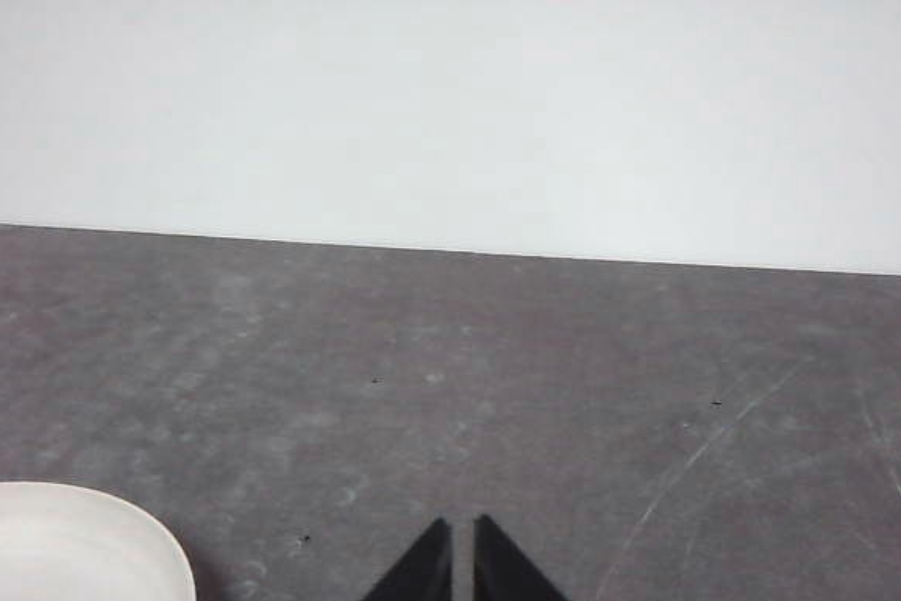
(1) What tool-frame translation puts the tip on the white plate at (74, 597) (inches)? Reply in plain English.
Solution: To get to the white plate: 6.3 inches to the left, 4.7 inches down and 5.3 inches forward.
